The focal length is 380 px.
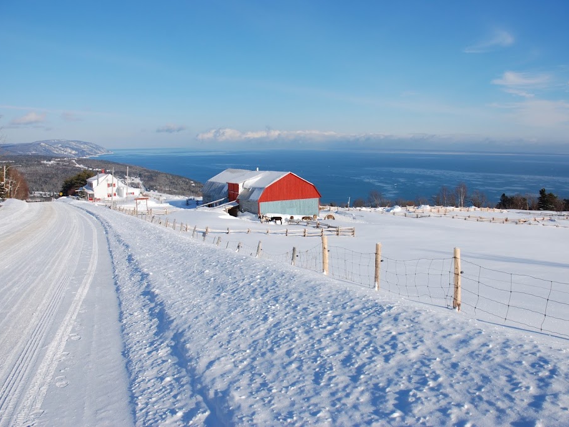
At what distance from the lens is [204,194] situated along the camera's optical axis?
55683 millimetres

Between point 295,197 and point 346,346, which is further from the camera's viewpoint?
point 295,197

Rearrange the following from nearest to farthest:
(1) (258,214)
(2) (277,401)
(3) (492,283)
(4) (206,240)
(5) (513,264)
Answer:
(2) (277,401) < (3) (492,283) < (5) (513,264) < (4) (206,240) < (1) (258,214)

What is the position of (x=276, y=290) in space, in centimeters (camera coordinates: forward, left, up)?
(963, 20, -195)

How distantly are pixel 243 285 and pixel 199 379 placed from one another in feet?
15.2

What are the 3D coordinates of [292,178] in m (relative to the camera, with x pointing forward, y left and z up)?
(45.55, -1.00, 4.20)

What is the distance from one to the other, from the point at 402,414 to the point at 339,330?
2.54 metres

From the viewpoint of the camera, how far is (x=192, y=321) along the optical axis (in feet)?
26.6

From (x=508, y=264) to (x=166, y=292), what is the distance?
54.4 feet

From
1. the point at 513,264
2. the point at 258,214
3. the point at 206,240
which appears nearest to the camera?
the point at 513,264

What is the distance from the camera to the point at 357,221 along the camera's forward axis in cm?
4215

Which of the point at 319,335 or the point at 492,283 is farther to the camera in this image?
the point at 492,283

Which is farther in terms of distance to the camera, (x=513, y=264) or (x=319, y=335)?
(x=513, y=264)

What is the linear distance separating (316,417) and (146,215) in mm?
37274

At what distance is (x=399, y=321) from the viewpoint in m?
6.87

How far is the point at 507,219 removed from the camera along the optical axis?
43.7 metres

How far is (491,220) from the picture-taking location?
144 feet

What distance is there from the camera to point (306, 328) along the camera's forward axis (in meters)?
7.10

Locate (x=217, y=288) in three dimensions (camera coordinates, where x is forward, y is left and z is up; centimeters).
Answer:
(1038, 183, -206)

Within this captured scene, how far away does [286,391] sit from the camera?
517cm

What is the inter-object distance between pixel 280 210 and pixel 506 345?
39.8 meters

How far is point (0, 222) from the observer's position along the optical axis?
24861 mm

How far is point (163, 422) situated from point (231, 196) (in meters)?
45.8
